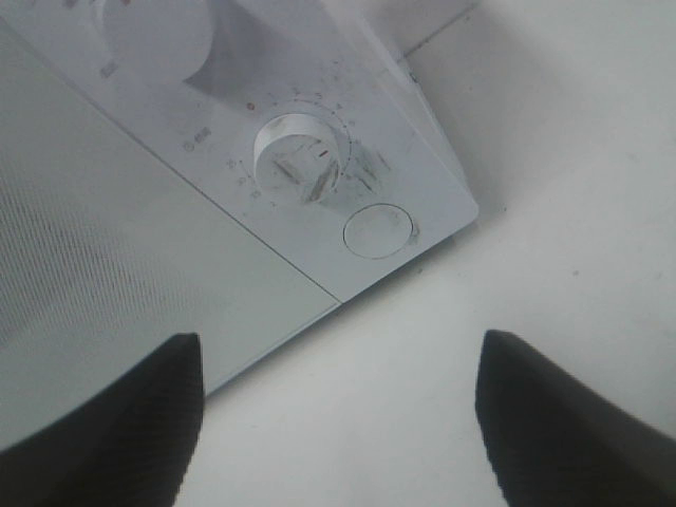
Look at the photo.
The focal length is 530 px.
### teleop here, will the button fit between the pads at 50 mm open? (Y/N)
Y

